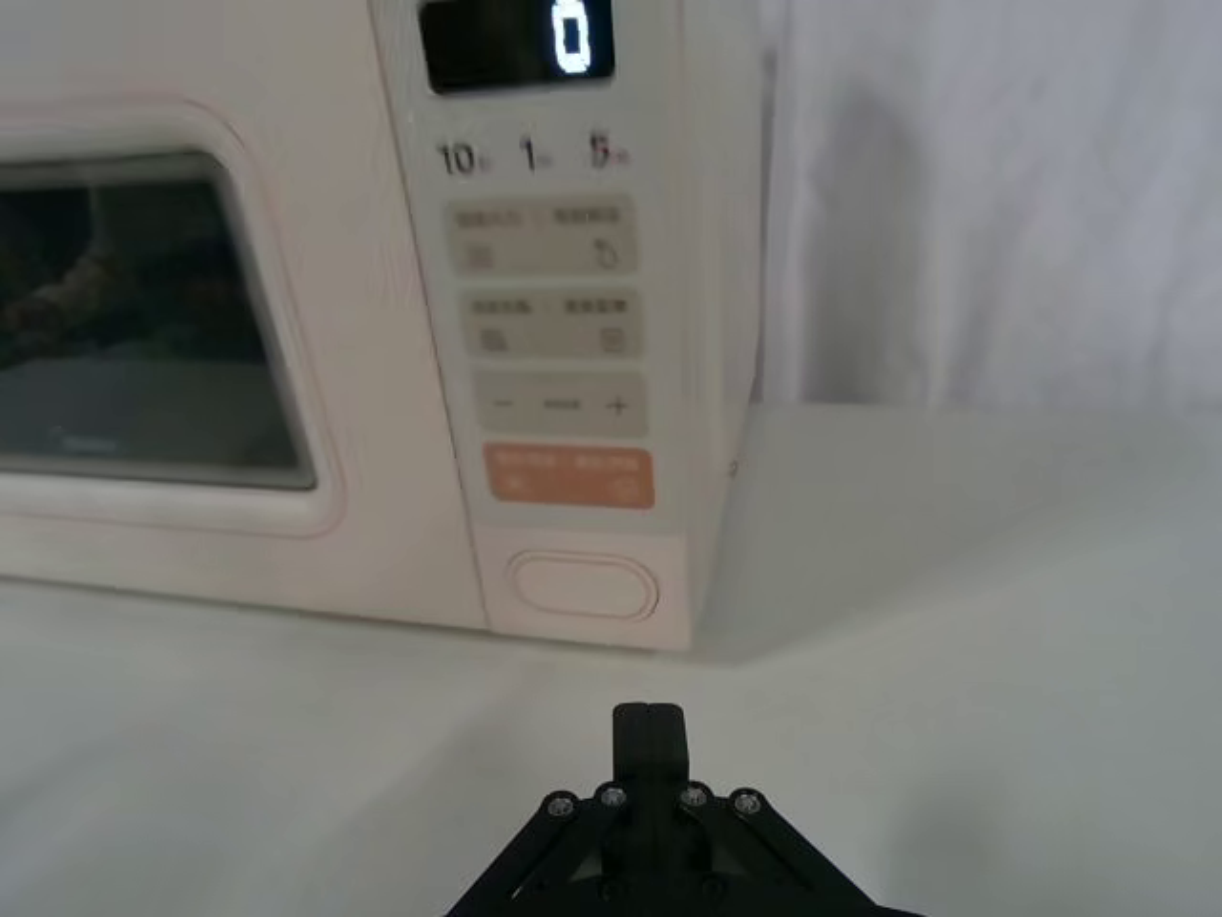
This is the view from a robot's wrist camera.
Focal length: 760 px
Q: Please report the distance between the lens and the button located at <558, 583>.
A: Maybe 10.9 in.
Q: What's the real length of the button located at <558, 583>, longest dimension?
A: I make the button located at <558, 583> about 2.2 in.
